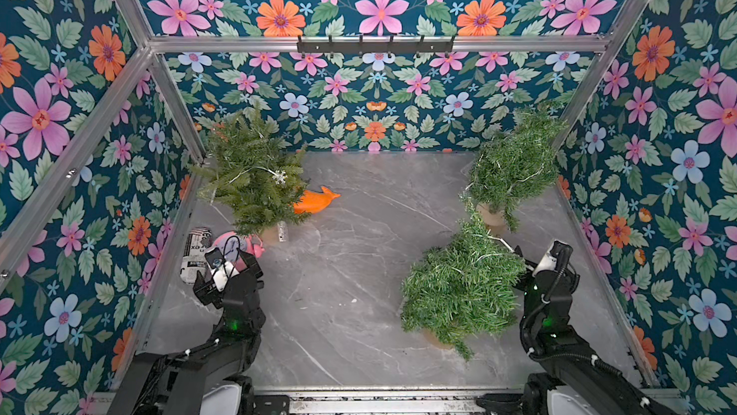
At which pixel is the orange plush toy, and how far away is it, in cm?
(311, 201), 106.0 cm
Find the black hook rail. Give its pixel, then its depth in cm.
(302, 47), 93.3 cm
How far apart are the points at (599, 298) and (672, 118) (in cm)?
45.3
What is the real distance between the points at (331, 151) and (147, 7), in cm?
64.1
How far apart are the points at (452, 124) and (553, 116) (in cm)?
31.6
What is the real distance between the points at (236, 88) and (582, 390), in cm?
105.4
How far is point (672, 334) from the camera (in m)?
0.80
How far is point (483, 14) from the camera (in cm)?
90.4
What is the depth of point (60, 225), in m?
0.71
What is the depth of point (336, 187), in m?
1.15
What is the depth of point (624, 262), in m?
0.94
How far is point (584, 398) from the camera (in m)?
0.60
